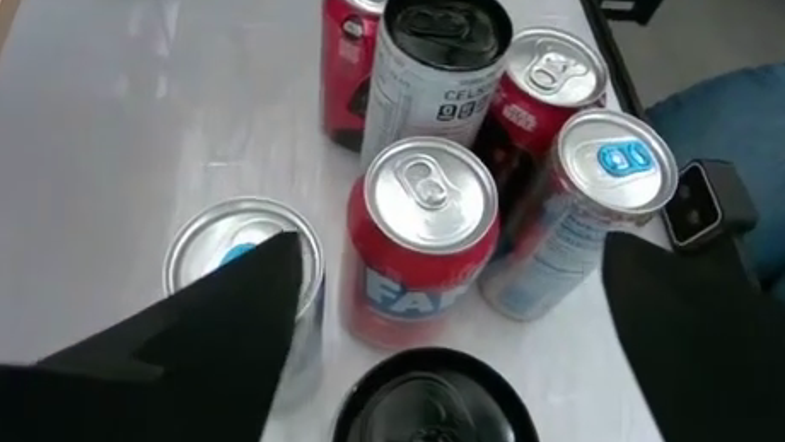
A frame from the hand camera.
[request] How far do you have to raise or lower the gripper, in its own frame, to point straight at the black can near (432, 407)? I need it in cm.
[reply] Move 5.7 centimeters down.
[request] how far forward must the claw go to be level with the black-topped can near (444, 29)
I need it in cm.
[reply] 13.8 centimeters along the approach axis.
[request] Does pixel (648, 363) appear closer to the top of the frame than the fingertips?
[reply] No.
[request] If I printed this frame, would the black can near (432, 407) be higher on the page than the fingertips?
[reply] No.
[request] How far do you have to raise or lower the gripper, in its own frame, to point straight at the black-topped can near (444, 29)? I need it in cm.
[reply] You'd move 2.7 centimeters up.
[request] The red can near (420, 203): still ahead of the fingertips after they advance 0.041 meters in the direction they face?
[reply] yes
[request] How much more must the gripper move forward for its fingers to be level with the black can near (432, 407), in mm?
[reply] Estimated 19 millimeters.
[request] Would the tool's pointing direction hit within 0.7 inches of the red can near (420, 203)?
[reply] no
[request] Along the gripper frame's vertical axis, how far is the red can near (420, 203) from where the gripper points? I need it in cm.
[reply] The gripper should go 3.6 centimeters down.
